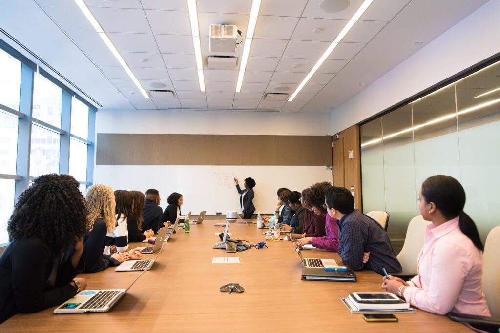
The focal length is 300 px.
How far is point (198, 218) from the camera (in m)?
5.512
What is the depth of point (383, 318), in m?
1.432
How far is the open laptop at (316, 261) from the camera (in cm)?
233.4
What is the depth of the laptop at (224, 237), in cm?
308.6
